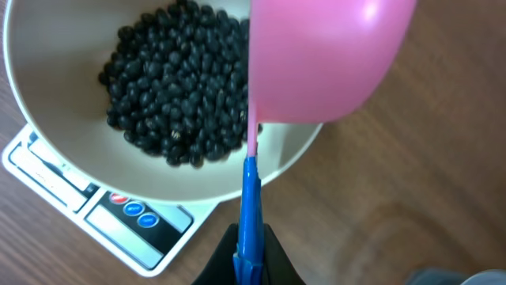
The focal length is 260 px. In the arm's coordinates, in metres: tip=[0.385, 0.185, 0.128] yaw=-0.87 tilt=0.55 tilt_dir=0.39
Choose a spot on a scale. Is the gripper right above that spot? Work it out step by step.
Scale: pixel (143, 229)
Spot straight below the gripper: (222, 195)
Offset right in the image ≈ -0.063 m
Offset up in the image ≈ -0.024 m
Image right, in the arm's axes = (cos(yaw), sin(yaw)) = (cos(-0.87), sin(-0.87)) = (0.645, -0.764)
Image up, in the arm's axes = (-sin(yaw), cos(yaw)) = (0.764, 0.645)
Move = offset right · image right + offset up · image up = -0.063 · (0.645, -0.764) + (-0.024) · (0.764, 0.645) = (-0.059, 0.033) m
Goal = tip + move = (0.385, 0.185) + (-0.059, 0.033) = (0.326, 0.218) m
Distance to move = √((-0.059)² + 0.033²) = 0.068 m
Lined up (within 0.02 m)? 0.068 ≥ 0.02, so no
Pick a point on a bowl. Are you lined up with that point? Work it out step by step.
Bowl: pixel (60, 39)
Spot straight below the gripper: (222, 195)
Offset right in the image ≈ -0.100 m
Offset up in the image ≈ 0.096 m
Image right, in the arm's axes = (cos(yaw), sin(yaw)) = (cos(-0.87), sin(-0.87)) = (0.645, -0.764)
Image up, in the arm's axes = (-sin(yaw), cos(yaw)) = (0.764, 0.645)
Move = offset right · image right + offset up · image up = -0.100 · (0.645, -0.764) + 0.096 · (0.764, 0.645) = (0.009, 0.138) m
Goal = tip + move = (0.385, 0.185) + (0.009, 0.138) = (0.394, 0.323) m
Distance to move = √(0.009² + 0.138²) = 0.138 m
Lined up (within 0.02 m)? 0.138 ≥ 0.02, so no
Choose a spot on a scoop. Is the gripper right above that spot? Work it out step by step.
Scoop: pixel (326, 42)
Spot straight below the gripper: (222, 195)
Offset right in the image ≈ 0.019 m
Offset up in the image ≈ 0.064 m
Image right, in the arm's axes = (cos(yaw), sin(yaw)) = (cos(-0.87), sin(-0.87)) = (0.645, -0.764)
Image up, in the arm's axes = (-sin(yaw), cos(yaw)) = (0.764, 0.645)
Move = offset right · image right + offset up · image up = 0.019 · (0.645, -0.764) + 0.064 · (0.764, 0.645) = (0.061, 0.027) m
Goal = tip + move = (0.385, 0.185) + (0.061, 0.027) = (0.446, 0.212) m
Distance to move = √(0.061² + 0.027²) = 0.067 m
Lined up (within 0.02 m)? 0.067 ≥ 0.02, so no
